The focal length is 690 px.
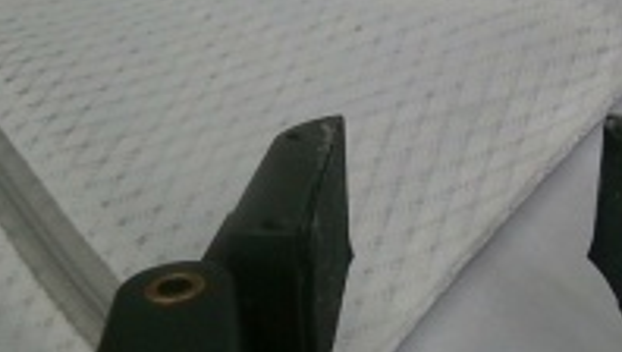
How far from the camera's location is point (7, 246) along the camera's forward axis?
0.20m

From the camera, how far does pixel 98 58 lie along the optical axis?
8.94 inches

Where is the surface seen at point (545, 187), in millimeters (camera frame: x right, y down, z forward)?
(56, 3, 156)

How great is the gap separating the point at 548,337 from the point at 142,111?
0.13 metres

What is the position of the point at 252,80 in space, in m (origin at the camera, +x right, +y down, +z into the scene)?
(-0.016, -0.028, 0.204)

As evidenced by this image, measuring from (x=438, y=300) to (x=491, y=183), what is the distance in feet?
0.10

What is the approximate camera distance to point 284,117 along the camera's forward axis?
0.19 m

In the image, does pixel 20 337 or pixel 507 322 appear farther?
pixel 20 337

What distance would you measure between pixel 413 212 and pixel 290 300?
95 millimetres

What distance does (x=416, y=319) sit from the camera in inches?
6.03

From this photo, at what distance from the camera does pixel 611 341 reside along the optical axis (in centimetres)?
13.5

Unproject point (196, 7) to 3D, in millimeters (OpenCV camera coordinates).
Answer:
(-35, -54, 227)

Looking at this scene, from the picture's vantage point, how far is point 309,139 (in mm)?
99

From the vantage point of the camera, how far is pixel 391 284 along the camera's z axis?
0.16 m

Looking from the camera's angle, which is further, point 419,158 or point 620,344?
point 419,158

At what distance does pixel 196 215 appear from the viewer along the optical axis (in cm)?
18.6

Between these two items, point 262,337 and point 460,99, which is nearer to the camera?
point 262,337

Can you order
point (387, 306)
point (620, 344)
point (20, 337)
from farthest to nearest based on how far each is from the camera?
point (20, 337)
point (387, 306)
point (620, 344)

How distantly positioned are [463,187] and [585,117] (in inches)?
1.38

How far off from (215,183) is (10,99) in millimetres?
79

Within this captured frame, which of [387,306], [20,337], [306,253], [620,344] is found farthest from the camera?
[20,337]

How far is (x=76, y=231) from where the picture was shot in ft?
0.63

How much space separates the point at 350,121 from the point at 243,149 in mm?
31
